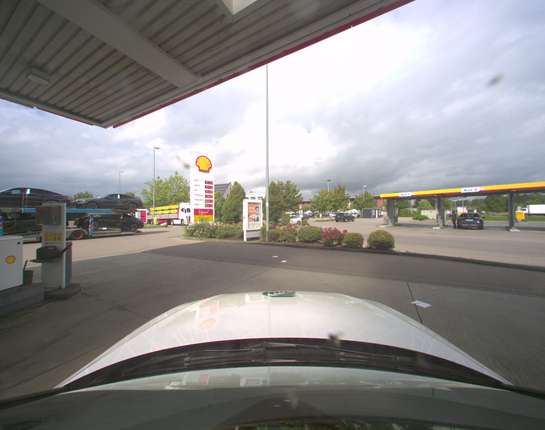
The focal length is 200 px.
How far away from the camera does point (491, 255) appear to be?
26.4 ft

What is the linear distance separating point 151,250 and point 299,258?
774 cm

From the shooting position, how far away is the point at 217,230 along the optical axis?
1383 cm

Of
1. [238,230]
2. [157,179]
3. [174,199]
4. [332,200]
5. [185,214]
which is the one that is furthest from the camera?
[157,179]

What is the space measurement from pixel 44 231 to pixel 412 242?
48.7 feet

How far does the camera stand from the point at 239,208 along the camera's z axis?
32.7 metres

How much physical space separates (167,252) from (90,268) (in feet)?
10.3

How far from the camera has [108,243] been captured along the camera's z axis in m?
13.1

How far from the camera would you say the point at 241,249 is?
977cm

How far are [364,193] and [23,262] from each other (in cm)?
5920

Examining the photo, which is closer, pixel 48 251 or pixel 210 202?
pixel 48 251

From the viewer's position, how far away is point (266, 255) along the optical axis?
8.06 metres

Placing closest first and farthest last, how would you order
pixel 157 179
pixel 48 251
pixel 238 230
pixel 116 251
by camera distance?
pixel 48 251
pixel 116 251
pixel 238 230
pixel 157 179

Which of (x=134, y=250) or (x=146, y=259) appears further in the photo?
(x=134, y=250)

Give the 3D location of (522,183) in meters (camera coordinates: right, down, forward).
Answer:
(18.76, -2.28, 15.55)

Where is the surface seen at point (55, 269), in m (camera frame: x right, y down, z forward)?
(-4.60, 1.14, 4.24)

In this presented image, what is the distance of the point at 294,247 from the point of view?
9734 millimetres

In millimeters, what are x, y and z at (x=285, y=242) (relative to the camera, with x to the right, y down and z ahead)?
(507, 1526, 11035)

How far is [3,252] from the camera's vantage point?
10.5ft

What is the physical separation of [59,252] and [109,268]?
252cm

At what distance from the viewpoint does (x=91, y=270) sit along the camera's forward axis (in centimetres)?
621

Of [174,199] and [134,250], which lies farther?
[174,199]

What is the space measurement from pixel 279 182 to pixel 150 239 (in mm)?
20372
